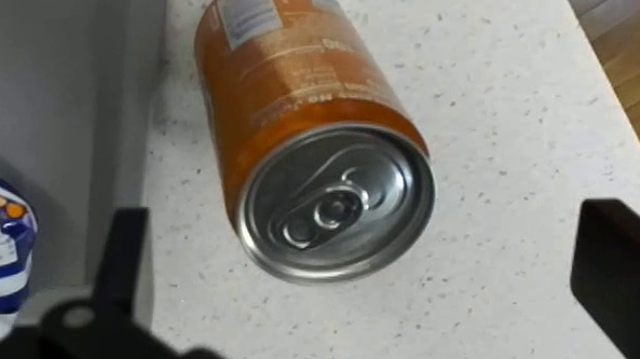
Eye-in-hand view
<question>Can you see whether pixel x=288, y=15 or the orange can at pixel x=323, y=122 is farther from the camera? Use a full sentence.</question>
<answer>Checking pixel x=288, y=15 against the orange can at pixel x=323, y=122, the farther from the camera turns out to be pixel x=288, y=15.</answer>
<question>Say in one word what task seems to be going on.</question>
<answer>Grasping</answer>
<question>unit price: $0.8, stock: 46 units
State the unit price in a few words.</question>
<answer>$0.8 per unit</answer>
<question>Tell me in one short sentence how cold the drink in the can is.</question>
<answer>I can't tell the drink's temperature from a photo.</answer>
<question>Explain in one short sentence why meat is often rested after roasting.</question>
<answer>Resting lets the juices settle so the meat stays moist when it's cut.</answer>
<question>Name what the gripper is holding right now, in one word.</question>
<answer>Nothing</answer>
